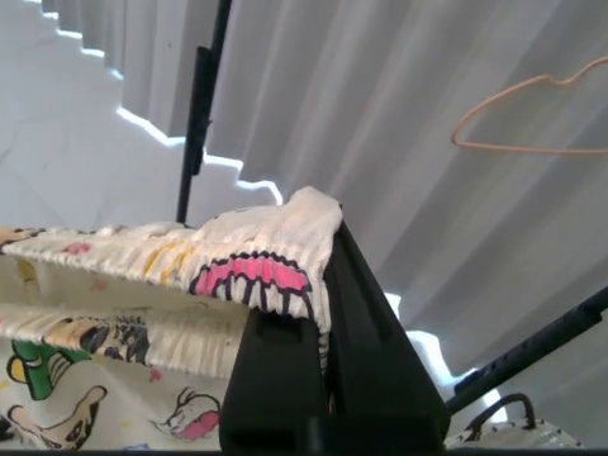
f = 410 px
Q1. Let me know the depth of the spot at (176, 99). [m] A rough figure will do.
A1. Around 1.59 m.

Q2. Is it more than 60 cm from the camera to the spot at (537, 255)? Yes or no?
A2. yes

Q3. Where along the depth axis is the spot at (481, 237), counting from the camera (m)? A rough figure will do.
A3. Around 1.14 m.

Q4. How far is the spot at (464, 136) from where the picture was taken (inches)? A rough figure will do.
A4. About 42 in from the camera.

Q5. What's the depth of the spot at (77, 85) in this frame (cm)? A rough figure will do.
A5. The spot at (77, 85) sits about 164 cm away.

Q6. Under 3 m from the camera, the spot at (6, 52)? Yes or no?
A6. yes

